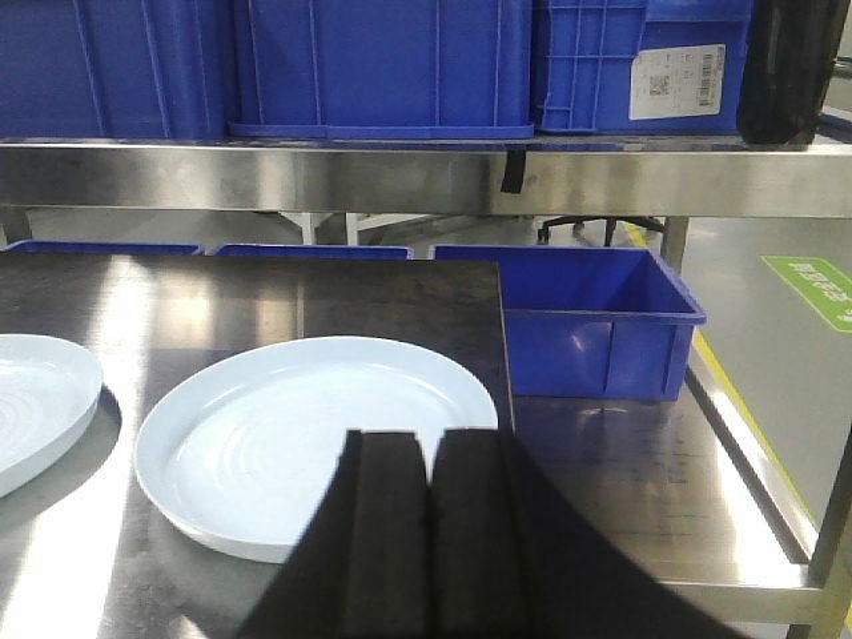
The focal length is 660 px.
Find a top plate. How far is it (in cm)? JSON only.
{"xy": [237, 449], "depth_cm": 35.5}
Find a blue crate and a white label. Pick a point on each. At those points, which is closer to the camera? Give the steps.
Blue crate: at (602, 320), depth ≈ 109.4 cm
White label: at (675, 83), depth ≈ 73.1 cm
Comparison: 73.1 < 109.4
Closer: white label
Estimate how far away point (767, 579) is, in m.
0.763
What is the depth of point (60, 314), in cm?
51.7
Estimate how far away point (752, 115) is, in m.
0.670
